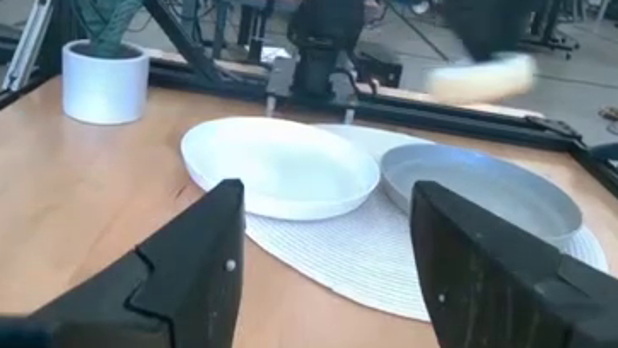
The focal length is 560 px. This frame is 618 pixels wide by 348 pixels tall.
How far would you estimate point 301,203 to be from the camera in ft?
1.553

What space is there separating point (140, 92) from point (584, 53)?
15.222ft

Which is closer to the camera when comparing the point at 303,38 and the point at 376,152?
the point at 376,152

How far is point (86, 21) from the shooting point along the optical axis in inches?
23.16

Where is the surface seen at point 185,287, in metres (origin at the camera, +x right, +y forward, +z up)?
(-0.015, 0.067, -0.014)

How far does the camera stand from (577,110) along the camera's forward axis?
12.498ft

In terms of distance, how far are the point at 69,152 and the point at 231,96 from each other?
279 millimetres

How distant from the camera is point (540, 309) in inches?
2.62

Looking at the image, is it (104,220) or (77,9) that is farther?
(77,9)

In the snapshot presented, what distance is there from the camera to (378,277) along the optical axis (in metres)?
0.434

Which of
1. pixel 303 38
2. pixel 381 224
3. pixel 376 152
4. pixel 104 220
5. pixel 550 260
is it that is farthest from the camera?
pixel 303 38

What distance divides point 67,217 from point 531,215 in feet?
1.393

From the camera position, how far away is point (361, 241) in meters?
0.477

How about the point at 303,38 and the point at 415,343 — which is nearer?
the point at 415,343

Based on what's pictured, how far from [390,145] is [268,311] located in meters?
0.356

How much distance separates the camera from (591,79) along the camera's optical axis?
14.450 ft

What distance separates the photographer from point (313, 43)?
725 millimetres

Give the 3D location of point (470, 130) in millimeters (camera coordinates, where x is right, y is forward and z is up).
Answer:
(222, 784, 62)

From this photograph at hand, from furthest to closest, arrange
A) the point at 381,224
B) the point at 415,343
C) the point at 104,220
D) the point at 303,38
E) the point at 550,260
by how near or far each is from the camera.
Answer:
the point at 303,38
the point at 381,224
the point at 104,220
the point at 415,343
the point at 550,260

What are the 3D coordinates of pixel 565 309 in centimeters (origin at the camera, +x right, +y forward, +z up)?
(2.8, 6.4, -1.5)

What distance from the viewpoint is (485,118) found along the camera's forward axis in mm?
819

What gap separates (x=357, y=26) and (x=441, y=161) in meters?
0.212

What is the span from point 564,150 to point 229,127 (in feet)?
1.554
